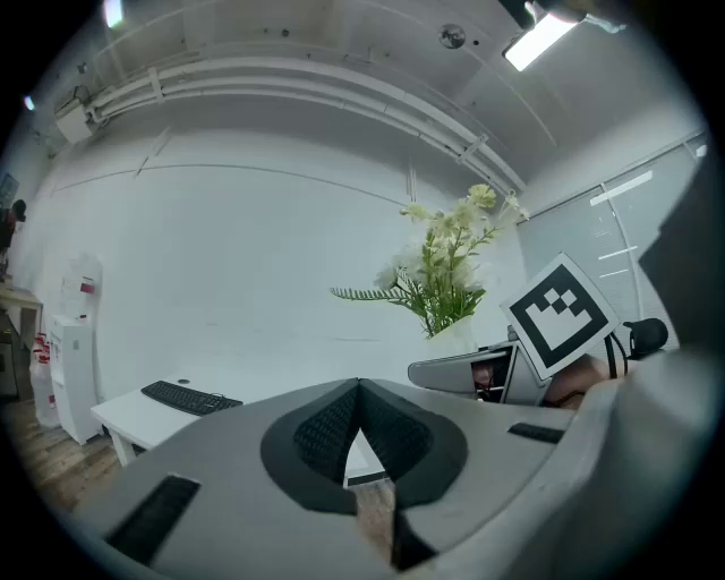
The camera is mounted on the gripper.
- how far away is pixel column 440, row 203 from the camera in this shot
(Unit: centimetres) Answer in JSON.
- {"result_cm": 158.2}
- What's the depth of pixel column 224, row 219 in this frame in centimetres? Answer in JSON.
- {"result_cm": 90.9}
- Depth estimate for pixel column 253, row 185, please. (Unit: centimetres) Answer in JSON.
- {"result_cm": 100.4}
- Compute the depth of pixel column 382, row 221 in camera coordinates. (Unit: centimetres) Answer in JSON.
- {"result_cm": 129.9}
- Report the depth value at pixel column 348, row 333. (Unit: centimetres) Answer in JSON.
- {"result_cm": 105.4}
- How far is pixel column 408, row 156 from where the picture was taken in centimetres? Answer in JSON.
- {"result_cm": 157.9}
